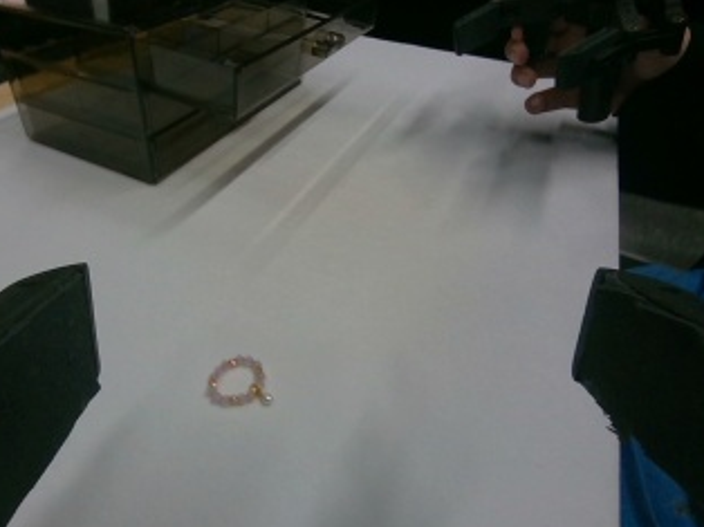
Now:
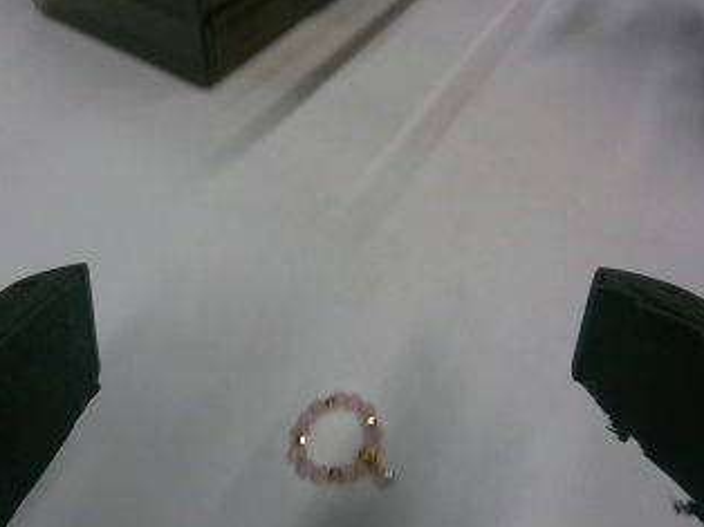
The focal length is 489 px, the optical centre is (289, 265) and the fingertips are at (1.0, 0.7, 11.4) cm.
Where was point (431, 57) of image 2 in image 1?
[314, 156]
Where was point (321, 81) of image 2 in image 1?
[236, 175]
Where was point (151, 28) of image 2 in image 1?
[112, 146]
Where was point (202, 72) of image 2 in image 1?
[149, 174]
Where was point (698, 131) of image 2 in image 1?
[490, 192]
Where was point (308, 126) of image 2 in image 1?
[225, 204]
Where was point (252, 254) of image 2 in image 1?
[183, 284]
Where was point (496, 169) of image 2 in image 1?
[354, 223]
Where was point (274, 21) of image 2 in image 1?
[201, 138]
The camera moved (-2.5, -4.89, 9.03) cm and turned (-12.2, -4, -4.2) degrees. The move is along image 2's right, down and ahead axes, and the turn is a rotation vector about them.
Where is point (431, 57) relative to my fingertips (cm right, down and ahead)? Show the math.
In image 1: (314, 156)
Lens distortion: small
Without the rotation = (314, 156) rotated by (12.2, 4, 4.2) degrees = (364, 42)
Disparity in x = 364 - 431 = -67 px
Pixels from centre = 364 - 289 = 75 px
Depth = (focal length * move right - pixels from centre * move ahead) / disparity = (489 * (-2.5) - 75 * 9.03) / (-67) = (-1222.5 - 677.25) / (-67) = -1899.75 / (-67) = 28.4 cm
Right of the camera = (x - centre x) * depth / focal length = (431 - 289) * 28.4 / 489 = 8.2 cm
Down from the camera = (y - centre y) * depth / focal length = (57 - 265) * 28.4 / 489 = -12.1 cm
Offset = (right, down, depth) - fingertips = (8.2, -12.1, 28.4) - (1.0, 0.7, 11.4) = (7.2, -12.8, 17.0) cm
Between the fingers? no
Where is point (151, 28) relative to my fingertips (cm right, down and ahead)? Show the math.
In image 1: (112, 146)
Lens distortion: small
Without the rotation = (112, 146) rotated by (12.2, 4, 4.2) degrees = (151, 19)
Disparity in y = 19 - 28 = -9 px, too small to triangulate
Depth: about 23.9 cm
Right of the camera = (x - centre x) * depth / focal length = (151 - 289) * 23.9 / 489 = -6.7 cm
Down from the camera = (y - centre y) * depth / focal length = (28 - 265) * 23.9 / 489 = -11.6 cm
Offset = (right, down, depth) - fingertips = (-6.7, -11.6, 23.9) - (1.0, 0.7, 11.4) = (-7.7, -12.3, 12.5) cm
Between the fingers? no
